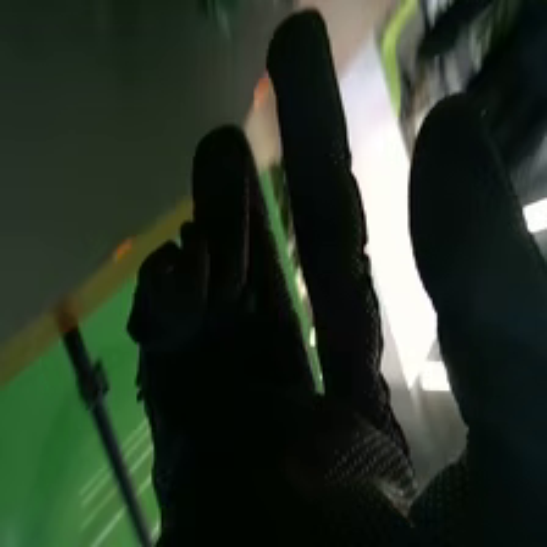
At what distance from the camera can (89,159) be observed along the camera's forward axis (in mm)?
173

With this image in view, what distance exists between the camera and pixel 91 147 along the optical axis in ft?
0.55

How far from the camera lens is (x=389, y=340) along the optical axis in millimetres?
3254

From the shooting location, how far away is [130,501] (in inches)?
16.64

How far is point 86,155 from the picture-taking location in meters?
0.17
